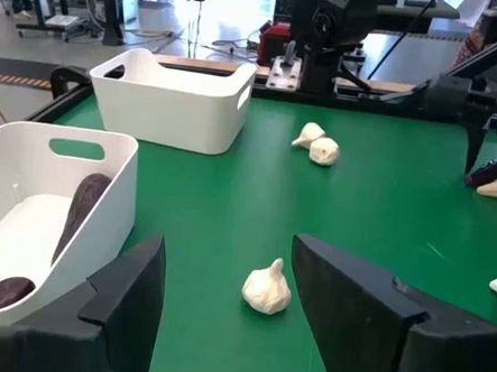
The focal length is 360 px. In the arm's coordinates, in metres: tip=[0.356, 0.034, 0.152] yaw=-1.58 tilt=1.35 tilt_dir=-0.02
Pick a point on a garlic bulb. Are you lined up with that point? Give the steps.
Garlic bulb: pixel (267, 289)
Going straight down, the gripper lands: below the picture
Error right in the picture ≈ 0.046 m
Error up in the picture ≈ 0.102 m
Picture right, in the arm's axes = (cos(yaw), sin(yaw)) = (cos(-1.58), sin(-1.58)) = (-0.009, -1.000)
Picture up, in the arm's axes = (-sin(yaw), cos(yaw)) = (1.000, -0.009)
Move = error right × picture right + error up × picture up = 0.046 × (-0.009, -1.000) + 0.102 × (1.000, -0.009) = (0.102, -0.047) m
Goal = tip + move = (0.356, 0.034) + (0.102, -0.047) = (0.458, -0.013) m
Length of the move = √(0.102² + (-0.047)²) = 0.112 m
Lined up (within 0.02 m)? 0.112 ≥ 0.02, so no
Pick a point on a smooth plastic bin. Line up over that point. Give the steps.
Smooth plastic bin: pixel (2, 234)
Going straight down, the gripper lands: below the picture
Error right in the picture ≈ -0.183 m
Error up in the picture ≈ 0.176 m
Picture right, in the arm's axes = (cos(yaw), sin(yaw)) = (cos(-1.58), sin(-1.58)) = (-0.009, -1.000)
Picture up, in the arm's axes = (-sin(yaw), cos(yaw)) = (1.000, -0.009)
Move = error right × picture right + error up × picture up = -0.183 × (-0.009, -1.000) + 0.176 × (1.000, -0.009) = (0.178, 0.181) m
Goal = tip + move = (0.356, 0.034) + (0.178, 0.181) = (0.534, 0.215) m
Length of the move = √(0.178² + 0.181²) = 0.254 m
Lined up before the move (within 0.02 m)? 0.254 ≥ 0.02, so no
